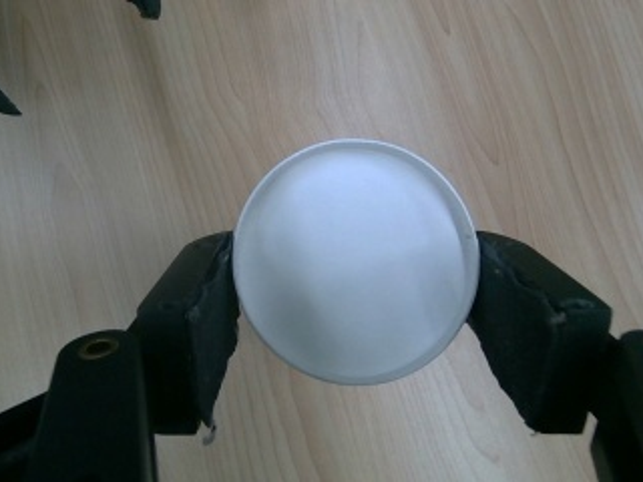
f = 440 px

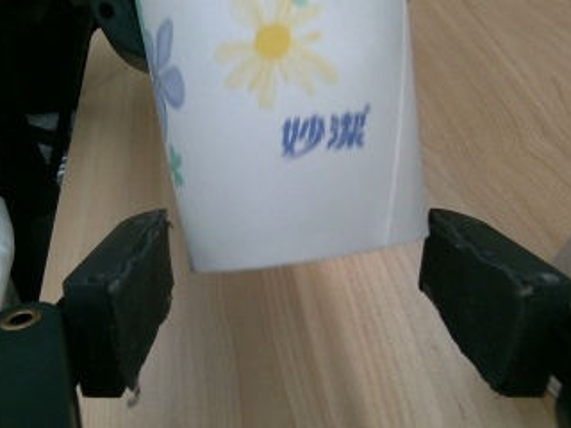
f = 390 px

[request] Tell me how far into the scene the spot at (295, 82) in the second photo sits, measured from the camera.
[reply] approximately 7.4 centimetres
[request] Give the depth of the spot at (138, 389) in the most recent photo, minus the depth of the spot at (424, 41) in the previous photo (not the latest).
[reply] -12.2 centimetres
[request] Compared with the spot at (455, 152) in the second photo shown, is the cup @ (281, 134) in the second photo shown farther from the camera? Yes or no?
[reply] no
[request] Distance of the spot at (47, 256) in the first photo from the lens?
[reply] approximately 28.5 centimetres
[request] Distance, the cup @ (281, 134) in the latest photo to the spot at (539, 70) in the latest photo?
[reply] approximately 27.4 centimetres
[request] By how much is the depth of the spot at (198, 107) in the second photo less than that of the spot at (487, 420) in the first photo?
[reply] 20.4 centimetres
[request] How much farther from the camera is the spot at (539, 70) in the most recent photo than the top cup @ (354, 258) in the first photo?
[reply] 18.1 centimetres
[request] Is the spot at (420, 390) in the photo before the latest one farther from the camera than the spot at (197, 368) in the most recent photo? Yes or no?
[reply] yes
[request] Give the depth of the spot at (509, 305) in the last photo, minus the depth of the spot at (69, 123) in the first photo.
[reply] -22.6 centimetres
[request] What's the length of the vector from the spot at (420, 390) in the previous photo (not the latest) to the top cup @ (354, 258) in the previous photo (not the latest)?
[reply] approximately 22.0 centimetres
